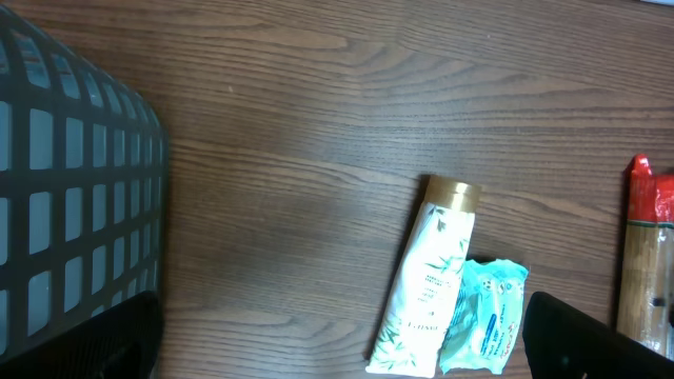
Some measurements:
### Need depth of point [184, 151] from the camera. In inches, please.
roughly 13.0 in

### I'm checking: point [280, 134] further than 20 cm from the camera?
yes

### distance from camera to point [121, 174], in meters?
roughly 0.228 m

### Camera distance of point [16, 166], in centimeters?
roughly 13.5 cm

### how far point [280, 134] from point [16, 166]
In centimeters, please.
roughly 21.6 cm

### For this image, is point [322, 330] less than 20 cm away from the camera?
no

